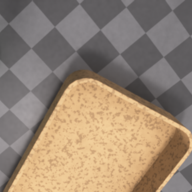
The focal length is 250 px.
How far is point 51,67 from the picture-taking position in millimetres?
186

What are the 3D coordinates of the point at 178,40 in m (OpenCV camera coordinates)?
(0.061, -0.041, 0.192)

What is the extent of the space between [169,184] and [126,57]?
0.13m

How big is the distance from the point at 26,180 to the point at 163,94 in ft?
0.45

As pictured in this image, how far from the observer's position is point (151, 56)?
19.3 cm

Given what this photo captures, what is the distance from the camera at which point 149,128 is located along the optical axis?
209mm

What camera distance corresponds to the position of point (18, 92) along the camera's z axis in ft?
0.62

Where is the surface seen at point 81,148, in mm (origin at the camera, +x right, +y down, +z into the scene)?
(-12, 44, 208)

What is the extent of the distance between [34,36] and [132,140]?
116 mm

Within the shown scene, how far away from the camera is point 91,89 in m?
0.19

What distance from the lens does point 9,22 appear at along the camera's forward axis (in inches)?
6.77

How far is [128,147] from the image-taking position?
213 mm

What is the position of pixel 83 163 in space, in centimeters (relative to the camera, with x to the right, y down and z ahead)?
(-1.1, 5.8, 21.3)

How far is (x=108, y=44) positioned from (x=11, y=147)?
0.384ft

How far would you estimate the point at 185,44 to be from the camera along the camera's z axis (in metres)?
0.19

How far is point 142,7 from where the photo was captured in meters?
0.18
